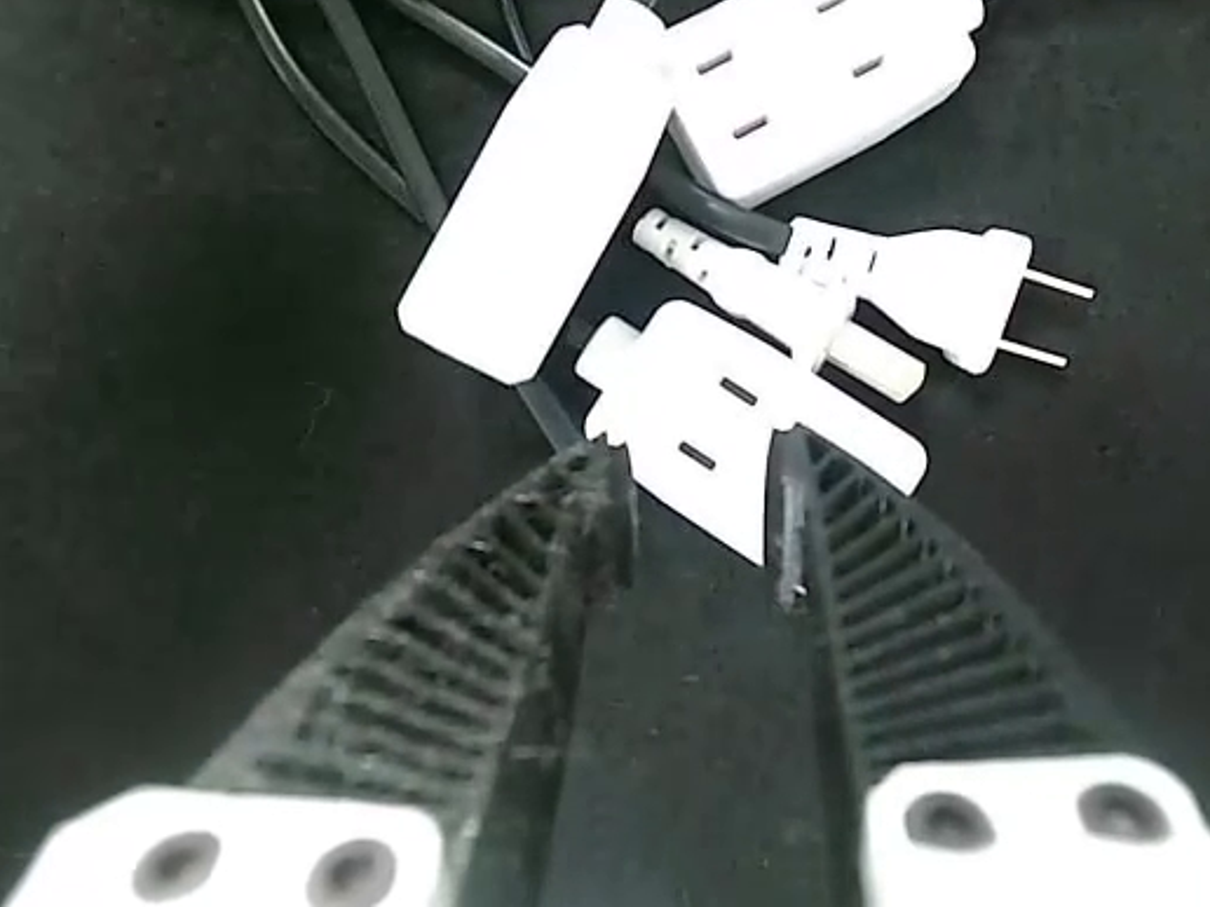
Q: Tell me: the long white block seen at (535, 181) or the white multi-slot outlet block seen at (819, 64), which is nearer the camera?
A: the long white block
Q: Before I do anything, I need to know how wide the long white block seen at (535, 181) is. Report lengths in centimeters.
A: approx. 2.1 cm
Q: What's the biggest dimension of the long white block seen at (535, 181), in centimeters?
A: approx. 5.7 cm
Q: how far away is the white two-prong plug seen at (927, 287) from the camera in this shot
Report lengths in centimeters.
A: approx. 17.1 cm
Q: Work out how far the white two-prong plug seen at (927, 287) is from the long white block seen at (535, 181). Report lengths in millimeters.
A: approx. 65 mm
